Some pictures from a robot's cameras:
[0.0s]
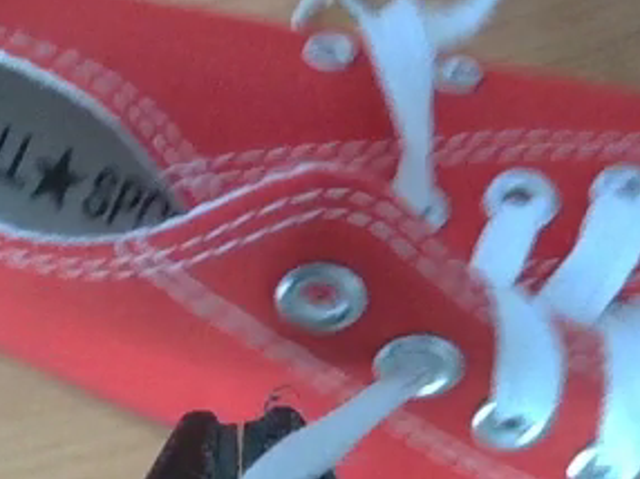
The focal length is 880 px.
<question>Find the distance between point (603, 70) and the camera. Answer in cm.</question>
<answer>22.1 centimetres</answer>
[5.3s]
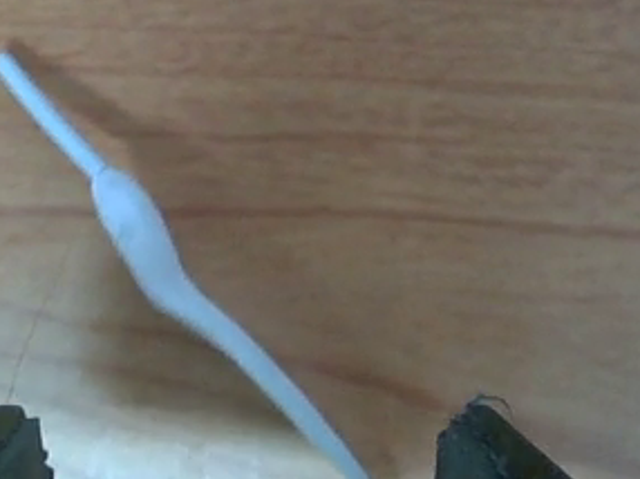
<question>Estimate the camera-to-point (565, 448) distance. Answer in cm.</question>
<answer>11.2 centimetres</answer>
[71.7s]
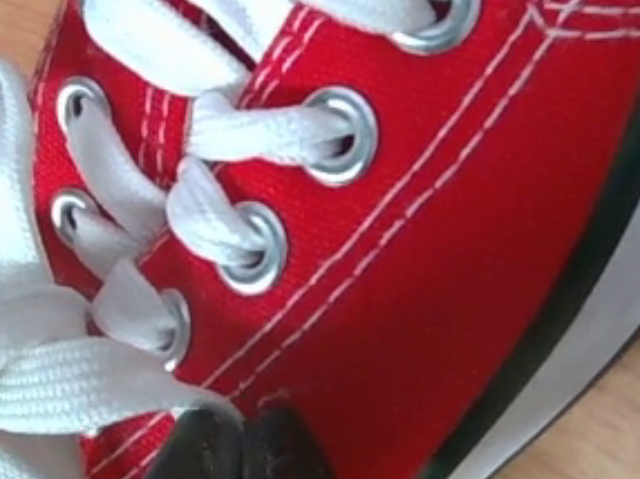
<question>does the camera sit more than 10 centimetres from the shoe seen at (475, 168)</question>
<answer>no</answer>
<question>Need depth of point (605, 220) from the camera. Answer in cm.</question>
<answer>8.9 centimetres</answer>
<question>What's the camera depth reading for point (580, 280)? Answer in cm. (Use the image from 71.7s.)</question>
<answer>9.3 centimetres</answer>
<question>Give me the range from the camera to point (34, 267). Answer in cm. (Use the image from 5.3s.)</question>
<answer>10.7 centimetres</answer>
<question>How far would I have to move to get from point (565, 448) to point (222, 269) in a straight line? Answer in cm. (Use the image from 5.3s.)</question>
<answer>4.6 centimetres</answer>
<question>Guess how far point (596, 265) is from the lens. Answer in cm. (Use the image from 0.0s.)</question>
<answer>14.9 centimetres</answer>
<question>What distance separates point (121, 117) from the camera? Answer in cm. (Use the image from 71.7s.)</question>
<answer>10.9 centimetres</answer>
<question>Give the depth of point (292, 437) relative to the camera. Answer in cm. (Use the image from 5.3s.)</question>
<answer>11.2 centimetres</answer>
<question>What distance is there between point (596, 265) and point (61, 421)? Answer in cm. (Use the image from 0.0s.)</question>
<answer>20.3 centimetres</answer>
